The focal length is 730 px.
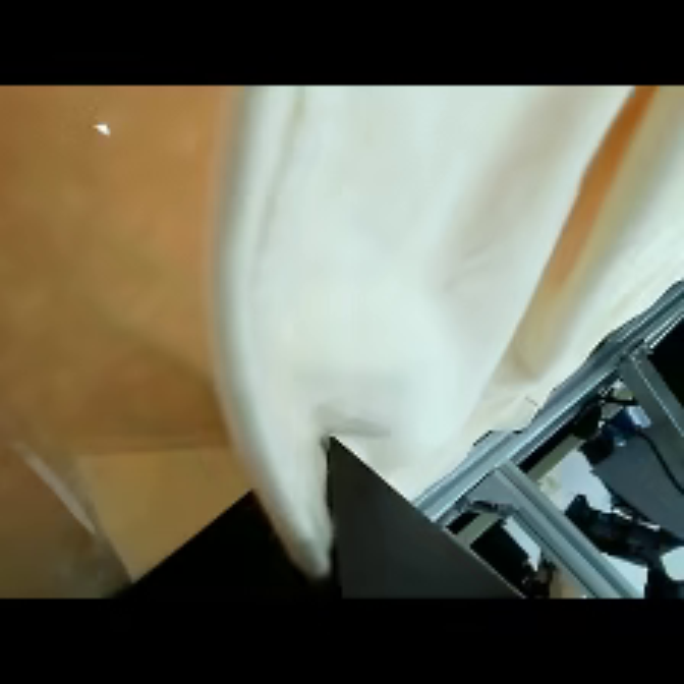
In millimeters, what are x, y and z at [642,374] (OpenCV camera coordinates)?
(252, 16, 570)

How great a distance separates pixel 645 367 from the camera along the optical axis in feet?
1.884

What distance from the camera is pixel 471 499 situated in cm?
48.1

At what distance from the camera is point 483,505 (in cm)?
48.7

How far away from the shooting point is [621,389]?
589 millimetres

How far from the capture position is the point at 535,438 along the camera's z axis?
20.56 inches

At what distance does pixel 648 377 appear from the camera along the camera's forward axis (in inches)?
22.43

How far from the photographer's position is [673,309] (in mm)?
625

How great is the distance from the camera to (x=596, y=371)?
0.568 m

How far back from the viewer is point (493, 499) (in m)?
0.482
